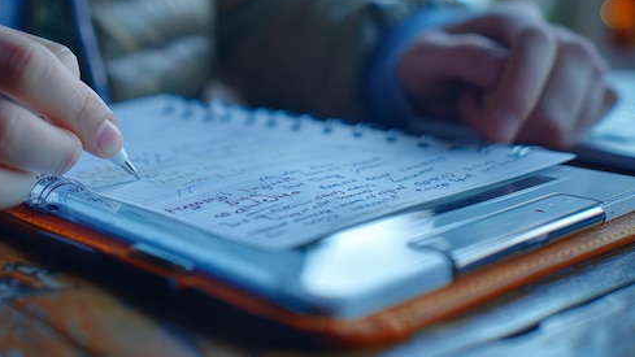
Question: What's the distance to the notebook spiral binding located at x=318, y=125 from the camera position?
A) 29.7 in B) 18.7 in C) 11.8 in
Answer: B

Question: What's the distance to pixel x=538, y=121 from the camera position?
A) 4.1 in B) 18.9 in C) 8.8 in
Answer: B

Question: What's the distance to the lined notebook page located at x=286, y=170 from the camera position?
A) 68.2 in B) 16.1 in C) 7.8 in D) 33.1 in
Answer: B

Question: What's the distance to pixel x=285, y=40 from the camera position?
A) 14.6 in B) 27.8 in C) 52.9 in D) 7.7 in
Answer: B

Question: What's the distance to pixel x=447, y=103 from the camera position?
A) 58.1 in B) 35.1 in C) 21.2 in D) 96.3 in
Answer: C

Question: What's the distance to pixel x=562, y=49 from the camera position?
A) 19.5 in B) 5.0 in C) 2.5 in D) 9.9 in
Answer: A

